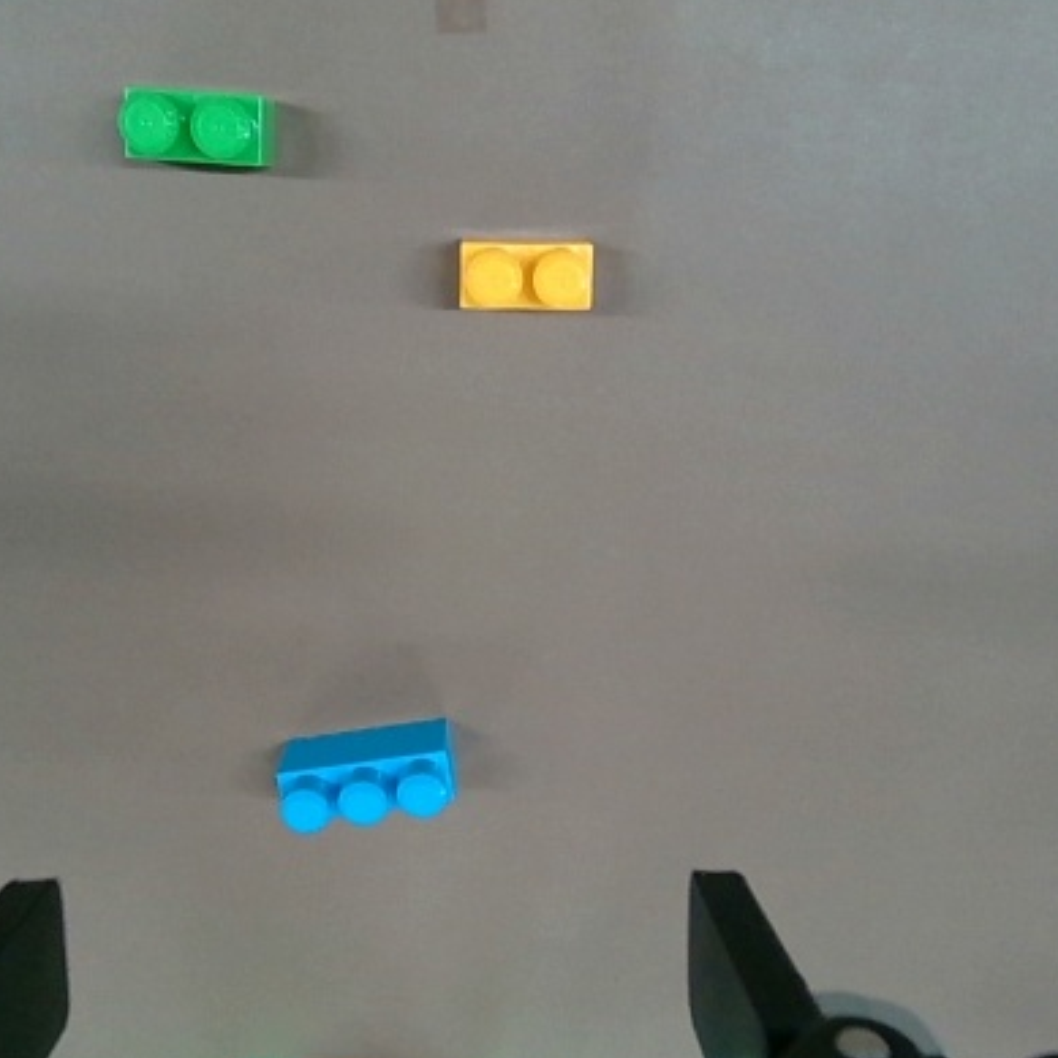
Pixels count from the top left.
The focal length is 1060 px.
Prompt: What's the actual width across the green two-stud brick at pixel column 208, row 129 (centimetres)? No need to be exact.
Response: 3 centimetres

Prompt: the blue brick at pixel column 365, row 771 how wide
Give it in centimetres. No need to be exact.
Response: 5 centimetres

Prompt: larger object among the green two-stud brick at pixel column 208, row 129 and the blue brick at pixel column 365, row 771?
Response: the blue brick

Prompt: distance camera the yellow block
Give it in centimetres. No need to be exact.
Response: 49 centimetres

